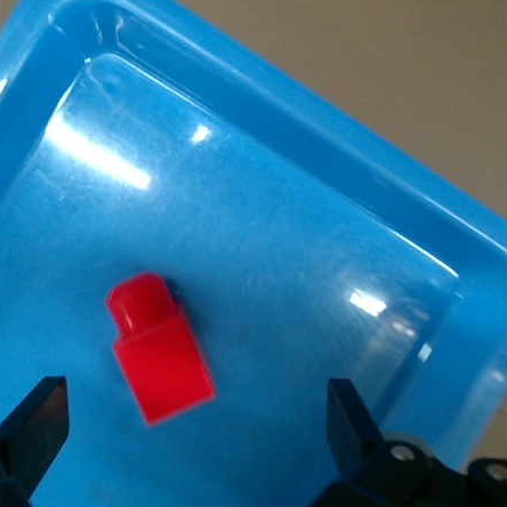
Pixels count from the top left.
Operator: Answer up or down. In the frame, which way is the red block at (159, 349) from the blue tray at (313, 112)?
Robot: Down
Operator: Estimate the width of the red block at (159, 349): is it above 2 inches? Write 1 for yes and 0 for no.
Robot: 0
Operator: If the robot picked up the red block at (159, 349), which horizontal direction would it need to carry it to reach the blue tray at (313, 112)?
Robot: Right
